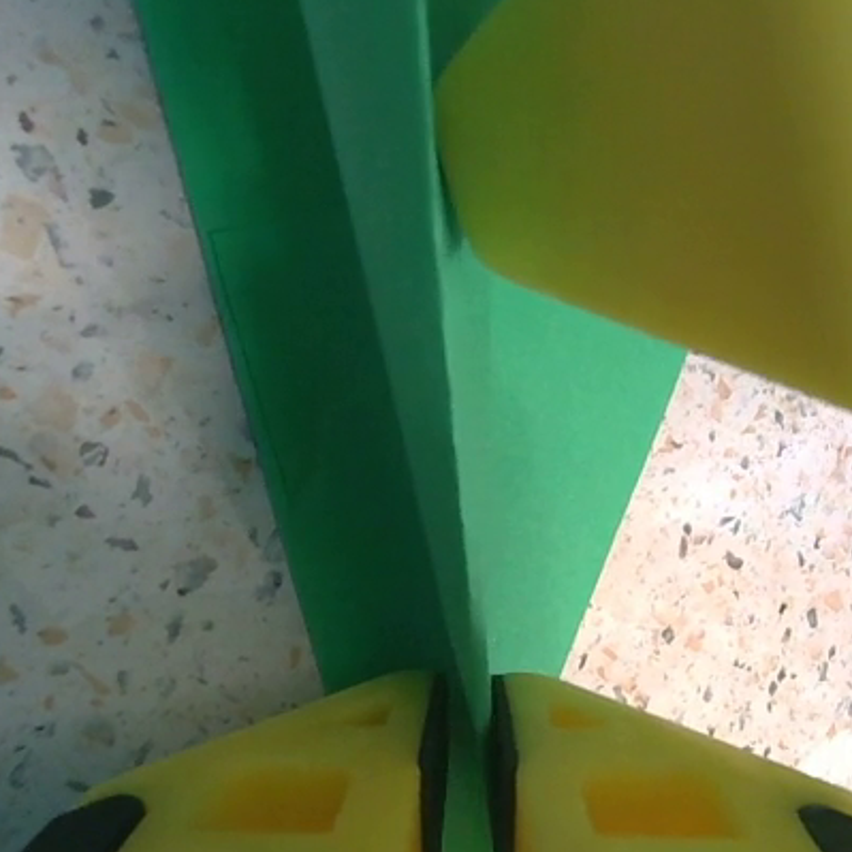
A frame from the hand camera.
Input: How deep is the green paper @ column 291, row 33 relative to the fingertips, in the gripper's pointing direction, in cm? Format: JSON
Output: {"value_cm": 2}
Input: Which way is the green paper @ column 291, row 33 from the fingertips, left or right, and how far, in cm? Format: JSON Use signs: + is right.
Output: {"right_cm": -2}
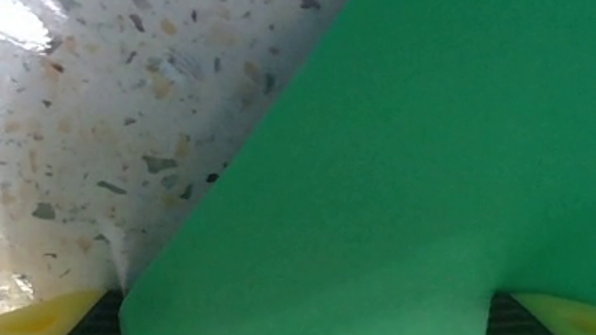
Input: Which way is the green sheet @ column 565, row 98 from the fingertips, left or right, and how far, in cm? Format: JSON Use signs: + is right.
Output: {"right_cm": 3}
